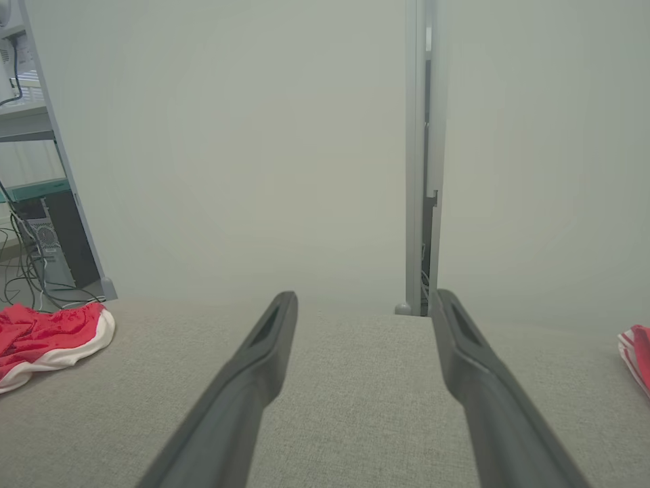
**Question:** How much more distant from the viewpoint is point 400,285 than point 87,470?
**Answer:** 49.6 cm.

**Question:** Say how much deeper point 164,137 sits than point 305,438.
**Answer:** 61.0 cm.

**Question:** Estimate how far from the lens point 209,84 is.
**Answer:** 78.2 cm.

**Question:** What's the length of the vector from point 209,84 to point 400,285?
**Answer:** 61.3 cm.

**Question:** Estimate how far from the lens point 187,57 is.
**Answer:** 78.1 cm.

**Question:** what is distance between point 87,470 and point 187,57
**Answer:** 79.0 cm.

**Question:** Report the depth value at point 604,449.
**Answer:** 21.4 cm.

